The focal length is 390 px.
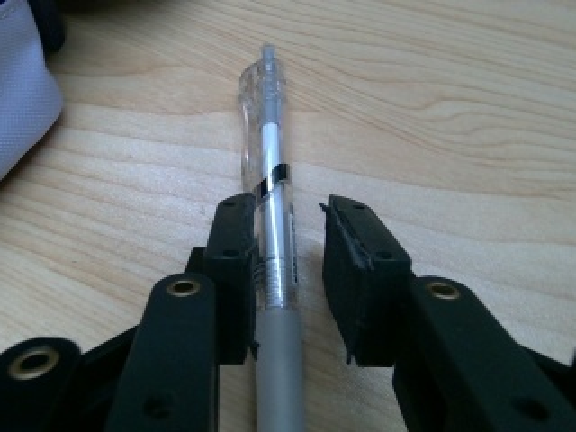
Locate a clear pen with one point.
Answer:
(265, 143)

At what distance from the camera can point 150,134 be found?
12.9 centimetres

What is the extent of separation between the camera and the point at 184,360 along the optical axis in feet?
0.173

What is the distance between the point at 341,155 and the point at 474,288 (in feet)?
0.184

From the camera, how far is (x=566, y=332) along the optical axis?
0.111 metres

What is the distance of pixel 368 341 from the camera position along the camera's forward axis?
0.076 metres

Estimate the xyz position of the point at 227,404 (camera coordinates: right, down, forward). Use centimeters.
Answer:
(-1.3, 4.1, 8.5)

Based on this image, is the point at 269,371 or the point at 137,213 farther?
the point at 137,213

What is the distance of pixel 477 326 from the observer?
6.3 centimetres

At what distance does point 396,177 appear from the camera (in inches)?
5.08

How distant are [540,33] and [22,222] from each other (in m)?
0.205

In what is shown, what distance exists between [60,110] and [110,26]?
51 millimetres

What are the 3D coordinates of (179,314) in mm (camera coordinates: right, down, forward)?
(-18, 16, 62)

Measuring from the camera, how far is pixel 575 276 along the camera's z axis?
119mm

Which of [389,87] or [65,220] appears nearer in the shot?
[65,220]

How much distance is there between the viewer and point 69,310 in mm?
101

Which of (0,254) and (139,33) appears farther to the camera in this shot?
(139,33)

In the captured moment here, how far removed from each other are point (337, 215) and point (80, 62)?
0.118m
